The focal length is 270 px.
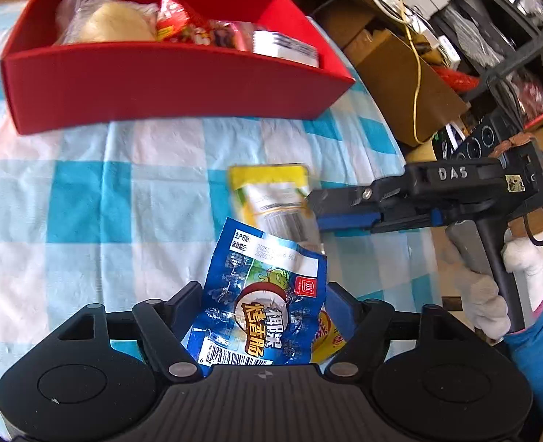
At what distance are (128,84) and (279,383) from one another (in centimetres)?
17.2

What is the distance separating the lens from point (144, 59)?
125mm

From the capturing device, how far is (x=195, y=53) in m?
0.138

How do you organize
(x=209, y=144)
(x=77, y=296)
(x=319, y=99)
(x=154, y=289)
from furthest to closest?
(x=319, y=99) → (x=209, y=144) → (x=154, y=289) → (x=77, y=296)

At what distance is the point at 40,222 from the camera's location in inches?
4.54

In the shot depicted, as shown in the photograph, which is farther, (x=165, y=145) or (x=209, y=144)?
(x=209, y=144)

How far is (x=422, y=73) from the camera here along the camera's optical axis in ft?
1.511

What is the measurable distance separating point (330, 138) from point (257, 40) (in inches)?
5.21

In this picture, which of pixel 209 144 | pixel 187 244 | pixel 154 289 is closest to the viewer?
pixel 154 289

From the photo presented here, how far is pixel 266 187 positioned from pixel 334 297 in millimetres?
92

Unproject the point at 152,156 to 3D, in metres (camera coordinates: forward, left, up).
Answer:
(0.171, 0.081, 0.044)

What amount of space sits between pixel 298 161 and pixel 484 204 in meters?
0.163

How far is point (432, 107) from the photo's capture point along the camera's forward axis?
57.6 centimetres

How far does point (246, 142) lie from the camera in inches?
8.67

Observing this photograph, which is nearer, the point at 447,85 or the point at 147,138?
the point at 147,138

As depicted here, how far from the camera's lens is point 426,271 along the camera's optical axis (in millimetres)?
304

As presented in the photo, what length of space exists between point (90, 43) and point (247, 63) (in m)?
0.104

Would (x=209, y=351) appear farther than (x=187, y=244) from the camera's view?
No

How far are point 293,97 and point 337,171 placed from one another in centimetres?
8.8

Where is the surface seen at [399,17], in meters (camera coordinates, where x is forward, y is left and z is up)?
(0.427, -0.285, 0.447)

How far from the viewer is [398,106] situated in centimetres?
56.2

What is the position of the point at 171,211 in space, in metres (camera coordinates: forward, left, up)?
(0.166, 0.064, 0.006)

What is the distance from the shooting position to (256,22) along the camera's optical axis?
303mm
